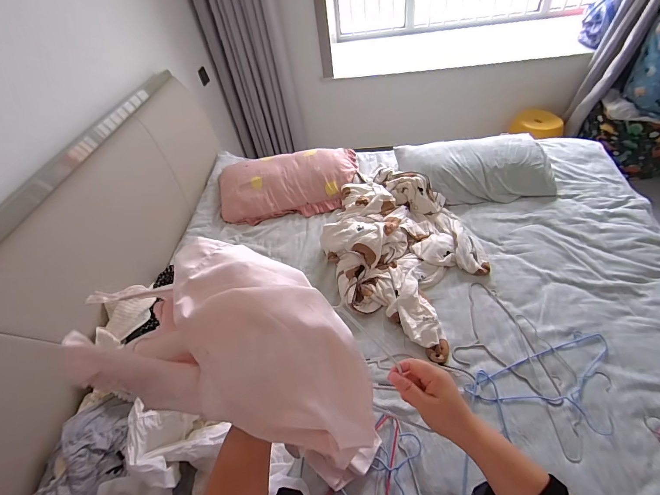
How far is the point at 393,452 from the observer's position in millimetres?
829

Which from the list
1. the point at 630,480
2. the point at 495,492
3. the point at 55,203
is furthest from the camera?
the point at 55,203

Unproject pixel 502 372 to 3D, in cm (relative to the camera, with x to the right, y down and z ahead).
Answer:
(50.2, 36.2, 92.8)

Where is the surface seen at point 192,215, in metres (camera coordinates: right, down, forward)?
(-0.651, -0.149, 1.561)

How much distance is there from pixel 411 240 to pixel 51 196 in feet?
4.197

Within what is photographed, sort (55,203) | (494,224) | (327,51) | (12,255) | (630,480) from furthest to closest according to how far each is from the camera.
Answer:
(327,51) > (494,224) > (55,203) > (12,255) > (630,480)

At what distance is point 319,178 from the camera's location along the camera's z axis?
1.562 metres

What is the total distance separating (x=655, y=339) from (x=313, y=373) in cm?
125.4

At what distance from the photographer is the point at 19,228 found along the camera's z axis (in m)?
1.006

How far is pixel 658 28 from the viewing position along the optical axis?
72.67 inches

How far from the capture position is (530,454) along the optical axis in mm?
801

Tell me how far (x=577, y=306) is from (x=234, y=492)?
1.162 m

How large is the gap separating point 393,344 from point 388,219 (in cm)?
50.9

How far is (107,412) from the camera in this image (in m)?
0.920

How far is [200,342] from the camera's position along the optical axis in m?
0.328

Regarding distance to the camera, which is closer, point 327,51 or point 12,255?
point 12,255

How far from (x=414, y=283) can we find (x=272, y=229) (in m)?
0.696

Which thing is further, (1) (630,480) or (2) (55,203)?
(2) (55,203)

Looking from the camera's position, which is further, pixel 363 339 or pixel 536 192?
pixel 536 192

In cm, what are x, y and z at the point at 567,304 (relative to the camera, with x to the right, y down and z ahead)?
(79.1, 19.1, 106.8)

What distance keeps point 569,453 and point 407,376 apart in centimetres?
67.9

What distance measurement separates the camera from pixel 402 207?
138.4 centimetres

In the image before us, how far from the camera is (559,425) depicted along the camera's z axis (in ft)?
2.713
